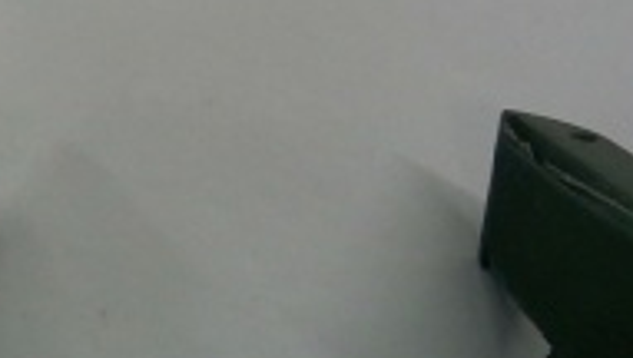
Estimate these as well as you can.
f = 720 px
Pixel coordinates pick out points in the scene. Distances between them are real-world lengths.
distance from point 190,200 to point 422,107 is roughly 42 millimeters
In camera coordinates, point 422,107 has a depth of 126 millimeters.
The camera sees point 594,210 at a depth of 80 millimeters.
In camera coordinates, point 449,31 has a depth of 134 millimeters.
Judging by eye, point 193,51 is 122 millimeters from the camera.
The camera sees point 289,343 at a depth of 107 millimeters.
